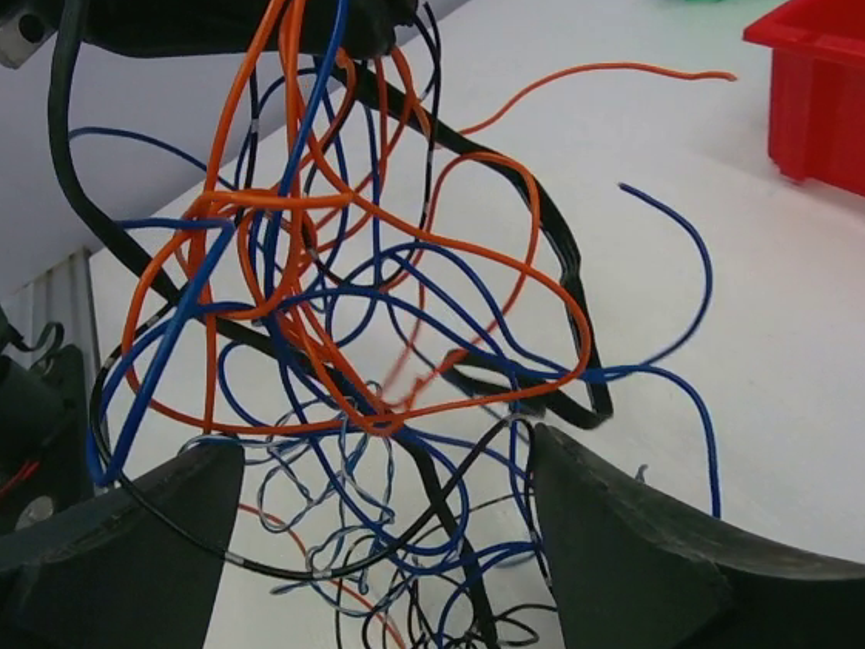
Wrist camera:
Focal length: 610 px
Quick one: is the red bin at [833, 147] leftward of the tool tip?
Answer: No.
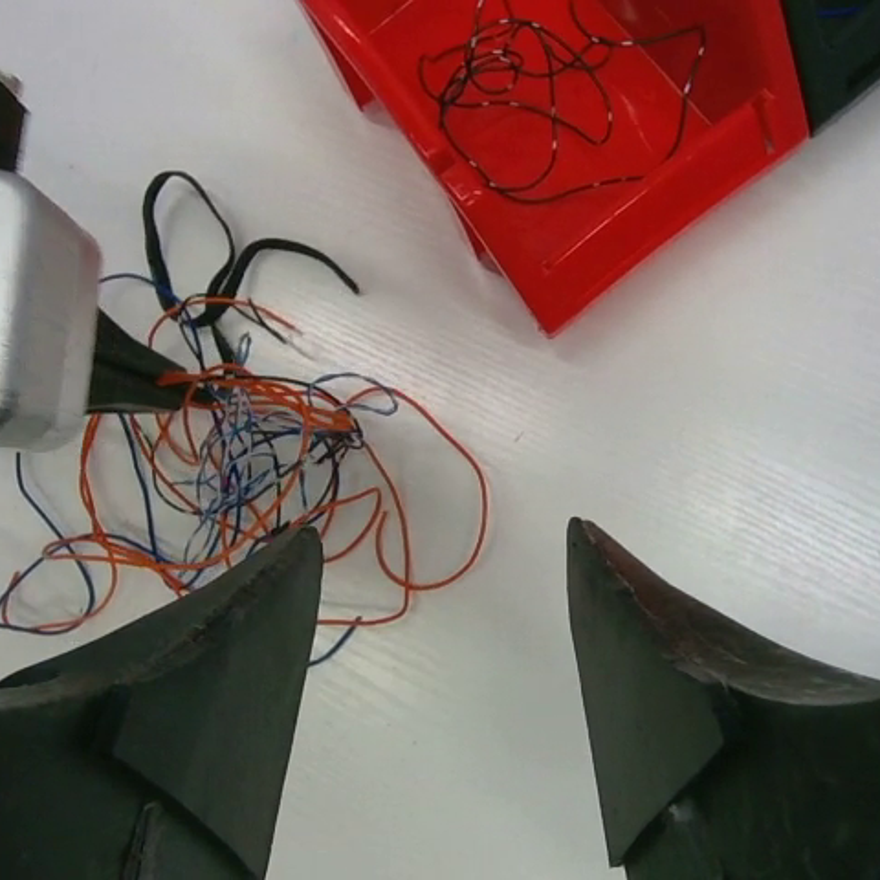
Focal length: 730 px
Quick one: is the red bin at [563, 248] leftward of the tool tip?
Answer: No.
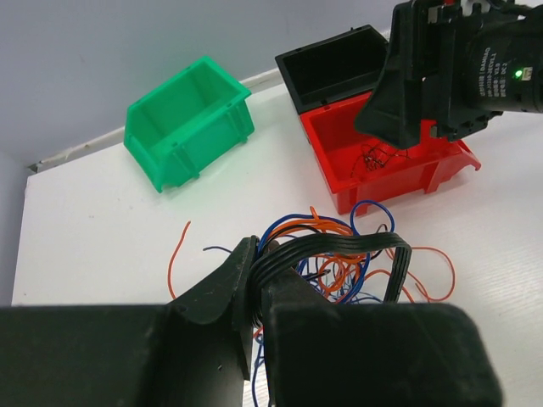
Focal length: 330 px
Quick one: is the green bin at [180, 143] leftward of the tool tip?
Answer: Yes.
